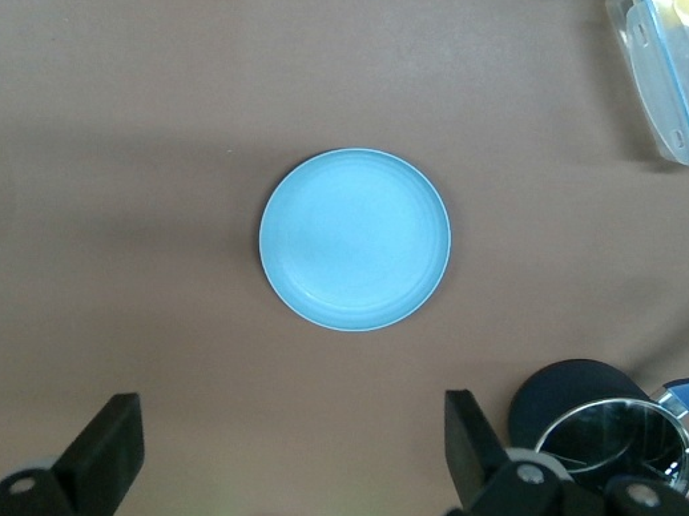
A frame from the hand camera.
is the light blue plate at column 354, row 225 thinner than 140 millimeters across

no

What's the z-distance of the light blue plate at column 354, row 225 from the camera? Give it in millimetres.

552

